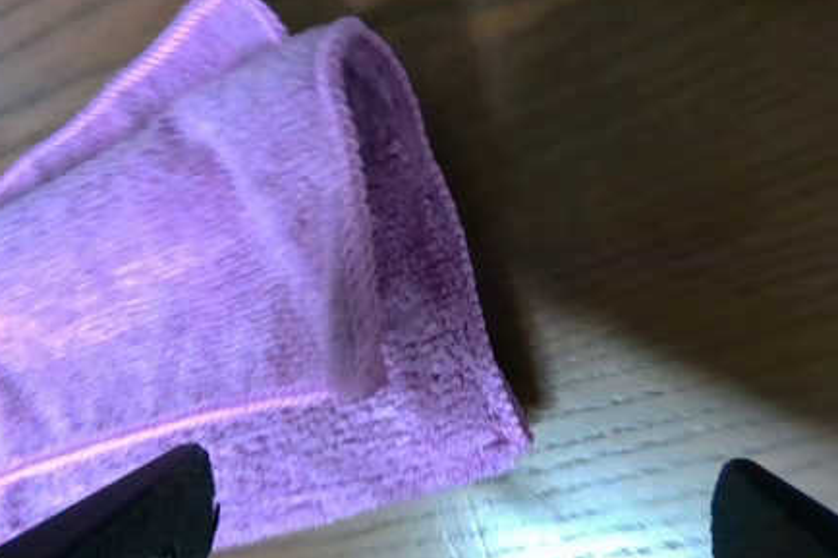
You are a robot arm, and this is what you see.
Say how far the tool tip is from the purple cloth at (194, 286). Give it in centimeters.
8.4 centimeters
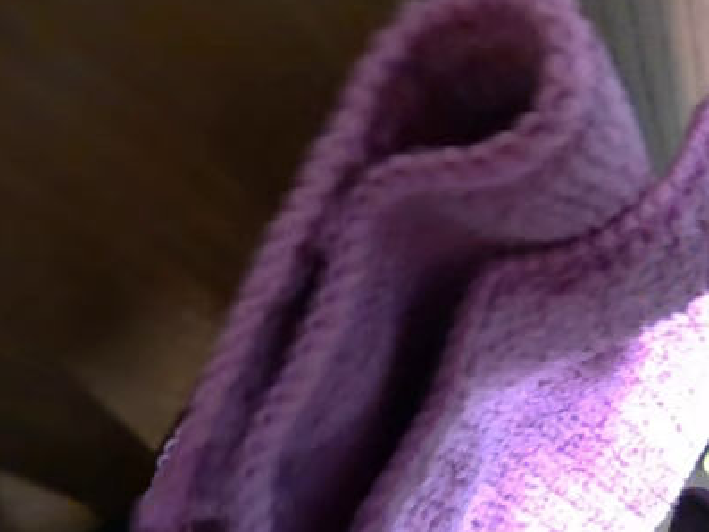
Say how far the tool tip is from the purple cloth at (400, 377). Give it in centimeters.
3.3 centimeters
